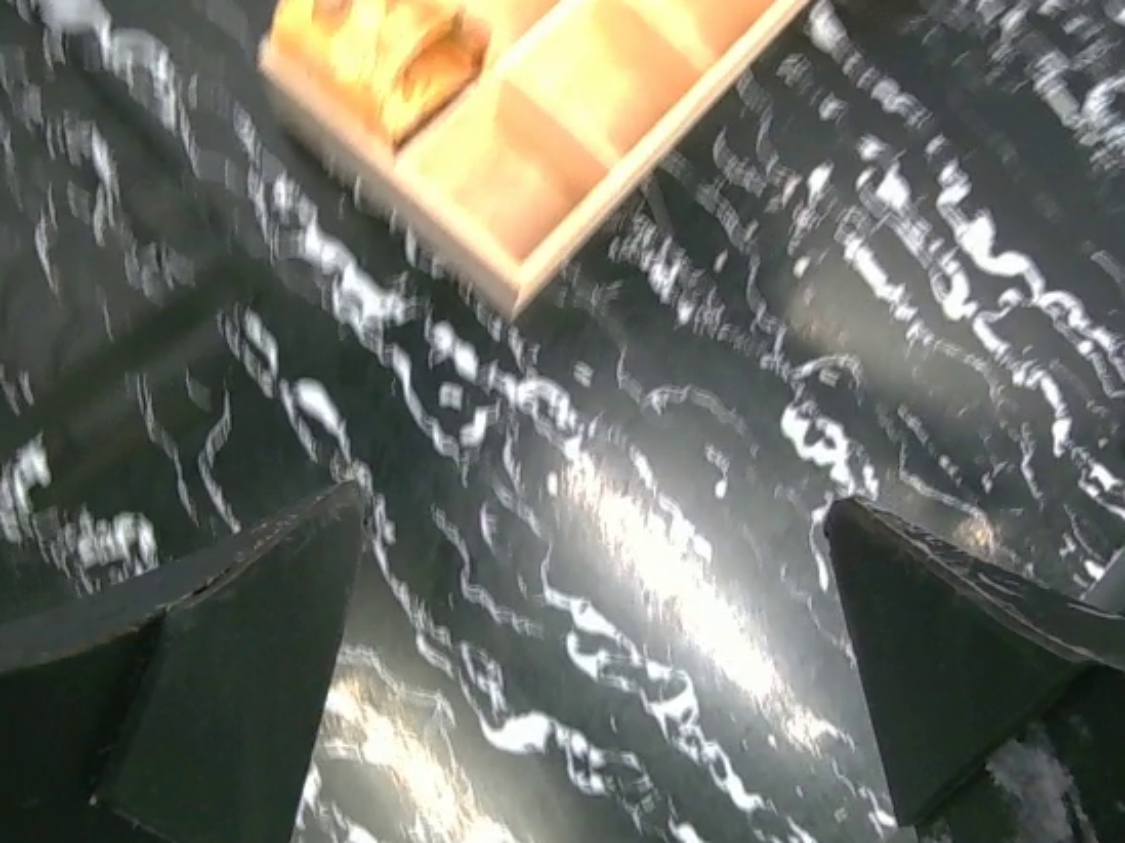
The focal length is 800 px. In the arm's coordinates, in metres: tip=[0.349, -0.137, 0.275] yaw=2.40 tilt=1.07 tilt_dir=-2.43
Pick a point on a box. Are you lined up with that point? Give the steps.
Box: at (498, 64)
Spot straight below the gripper: (496, 543)
Gap right in the image ~ -0.012 m
Gap up in the image ~ 0.222 m
Image right, in the arm's axes = (cos(yaw), sin(yaw)) = (cos(2.40), sin(2.40)) = (-0.737, 0.675)
Image up, in the arm's axes = (-sin(yaw), cos(yaw)) = (-0.675, -0.737)
Move = gap right * image right + gap up * image up = -0.012 * (-0.737, 0.675) + 0.222 * (-0.675, -0.737) = (-0.141, -0.172) m
Target = tip + move = (0.349, -0.137) + (-0.141, -0.172) = (0.208, -0.309) m
Distance to move = sqrt((-0.141)**2 + (-0.172)**2) = 0.222 m
Lined up (within 0.02 m)? 0.222 >= 0.02, so no
